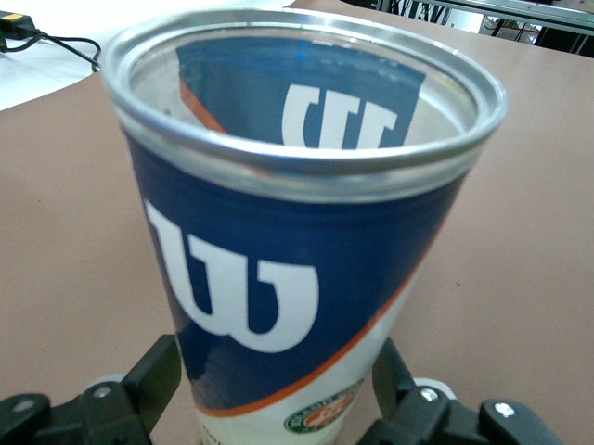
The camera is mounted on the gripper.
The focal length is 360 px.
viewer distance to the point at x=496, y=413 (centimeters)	10
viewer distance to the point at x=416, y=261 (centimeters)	11
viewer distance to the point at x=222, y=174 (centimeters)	7
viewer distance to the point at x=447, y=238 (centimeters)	34
